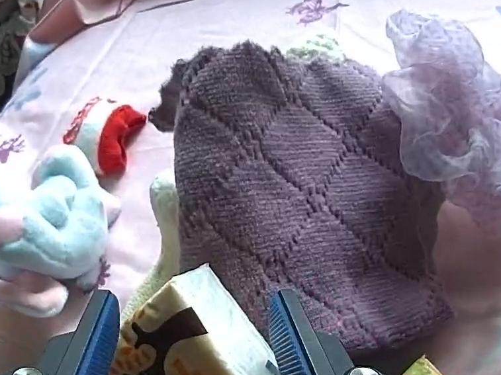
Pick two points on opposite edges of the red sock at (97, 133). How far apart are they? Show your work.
Actual span ≈ 4.7 cm
Opposite edges: (71, 120), (127, 148)
Span in pixels = √((127 − 71)² + (148 − 120)²) = 63 px
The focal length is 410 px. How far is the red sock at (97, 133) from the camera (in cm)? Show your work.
Distance = focal length × actual span / span in pixels = 410 × 4.7 / 63 = 30.6 cm
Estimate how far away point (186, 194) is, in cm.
14.8
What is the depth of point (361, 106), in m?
0.160
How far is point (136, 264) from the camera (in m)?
0.244
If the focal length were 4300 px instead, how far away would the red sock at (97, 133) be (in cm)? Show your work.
Distance = focal length × actual span / span in pixels = 4300 × 4.7 / 63 = 320.8 cm
